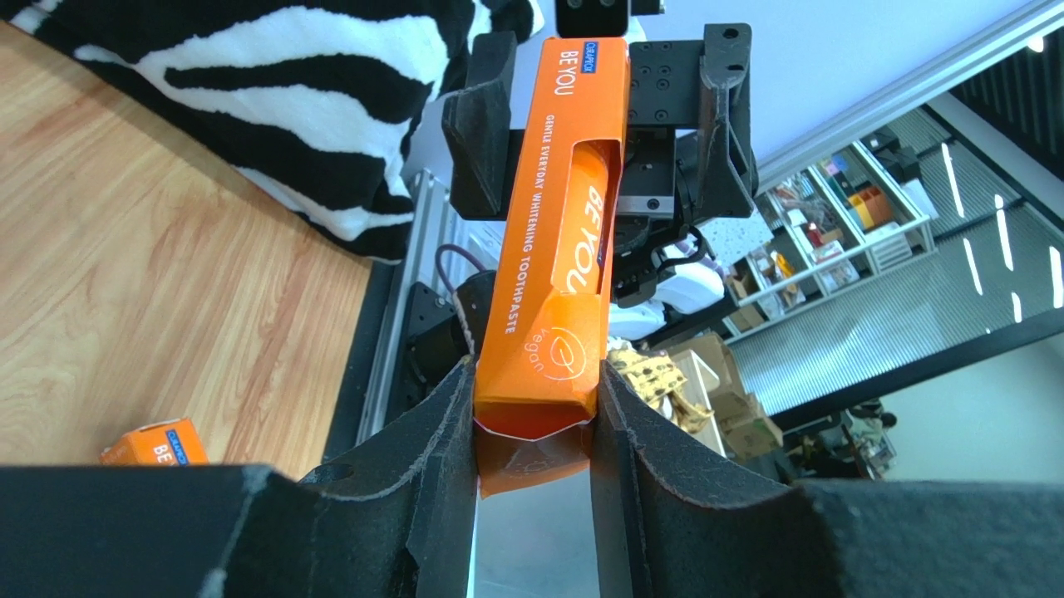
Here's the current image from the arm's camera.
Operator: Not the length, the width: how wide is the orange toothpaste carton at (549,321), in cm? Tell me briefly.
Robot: The breadth of the orange toothpaste carton at (549,321) is about 3.2 centimetres.
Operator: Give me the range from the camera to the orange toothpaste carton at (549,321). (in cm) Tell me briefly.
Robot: The camera sees the orange toothpaste carton at (549,321) at a depth of 13.6 centimetres.
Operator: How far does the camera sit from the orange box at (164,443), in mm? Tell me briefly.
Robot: The camera sees the orange box at (164,443) at a depth of 292 millimetres.
